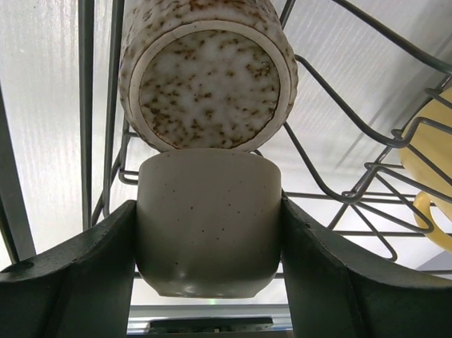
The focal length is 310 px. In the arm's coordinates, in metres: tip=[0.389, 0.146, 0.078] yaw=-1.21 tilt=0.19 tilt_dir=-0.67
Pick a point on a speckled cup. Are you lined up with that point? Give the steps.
Speckled cup: at (208, 204)
Spot straight below the gripper: (196, 120)
Offset right in the image ≈ -0.004 m
Offset up in the image ≈ 0.034 m, after correcting for the viewing angle (in raw pixels, the point is below the landing spot)
Image right, in the arm's axes = (cos(yaw), sin(yaw)) = (cos(-1.21), sin(-1.21)) = (0.353, -0.936)
Image up, in the arm's axes = (-sin(yaw), cos(yaw)) = (0.936, 0.353)
Move = offset right × image right + offset up × image up = -0.004 × (0.353, -0.936) + 0.034 × (0.936, 0.353) = (0.030, 0.016) m
Target = tip + move = (0.389, 0.146) + (0.030, 0.016) = (0.419, 0.162) m
Distance to move = √(0.030² + 0.016²) = 0.034 m
Lined up (within 0.02 m)? 0.034 ≥ 0.02, so no
